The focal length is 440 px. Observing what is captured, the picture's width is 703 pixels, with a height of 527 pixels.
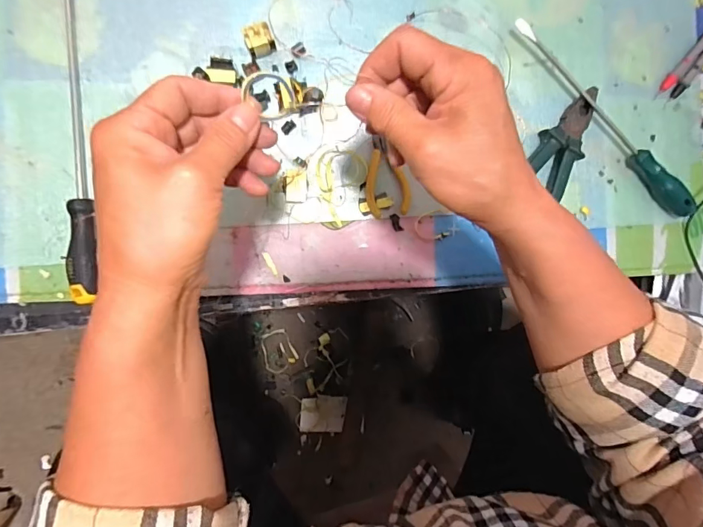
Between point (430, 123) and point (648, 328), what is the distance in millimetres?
175

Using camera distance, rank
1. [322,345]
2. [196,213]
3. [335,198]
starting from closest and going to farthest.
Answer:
[196,213]
[335,198]
[322,345]

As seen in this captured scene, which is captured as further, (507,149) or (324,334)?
(324,334)

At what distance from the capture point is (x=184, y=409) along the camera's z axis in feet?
0.827

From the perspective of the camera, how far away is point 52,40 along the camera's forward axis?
16.94 inches

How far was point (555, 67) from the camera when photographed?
1.501 ft

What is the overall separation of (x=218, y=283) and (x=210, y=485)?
0.216 meters

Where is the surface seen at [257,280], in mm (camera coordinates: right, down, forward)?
(-92, 15, 452)

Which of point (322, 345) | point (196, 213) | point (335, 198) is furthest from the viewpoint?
point (322, 345)

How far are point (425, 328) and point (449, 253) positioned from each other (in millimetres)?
335

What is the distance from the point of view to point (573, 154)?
456 mm

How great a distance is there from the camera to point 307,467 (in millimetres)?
768

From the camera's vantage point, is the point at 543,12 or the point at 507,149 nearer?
the point at 507,149

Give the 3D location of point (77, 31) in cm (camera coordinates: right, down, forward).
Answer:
(-26.1, -22.4, 43.1)

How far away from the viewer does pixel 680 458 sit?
24.3cm

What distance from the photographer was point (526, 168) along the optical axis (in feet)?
0.760

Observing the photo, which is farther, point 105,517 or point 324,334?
point 324,334

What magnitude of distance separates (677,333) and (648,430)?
0.191 ft

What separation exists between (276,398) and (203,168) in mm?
609

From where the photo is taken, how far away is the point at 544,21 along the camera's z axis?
46.7cm

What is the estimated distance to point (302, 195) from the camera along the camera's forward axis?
0.447m

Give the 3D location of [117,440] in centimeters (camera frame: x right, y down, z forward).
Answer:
(-11.3, 8.5, 22.9)

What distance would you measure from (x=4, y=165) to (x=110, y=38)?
0.511ft
